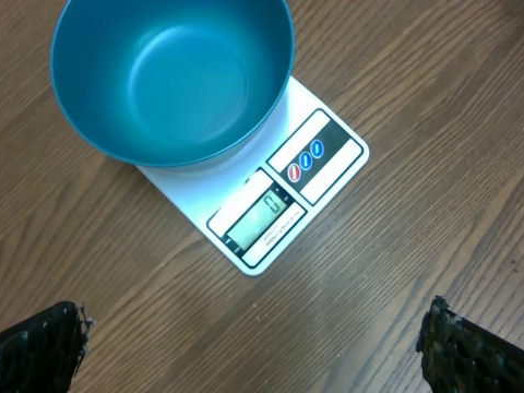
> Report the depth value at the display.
0.298 meters
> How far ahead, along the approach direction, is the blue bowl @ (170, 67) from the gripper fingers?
0.247 meters
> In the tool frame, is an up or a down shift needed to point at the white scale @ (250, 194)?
down
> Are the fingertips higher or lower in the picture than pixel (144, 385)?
higher
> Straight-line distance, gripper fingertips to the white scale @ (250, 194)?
0.205 meters
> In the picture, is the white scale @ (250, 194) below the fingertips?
no
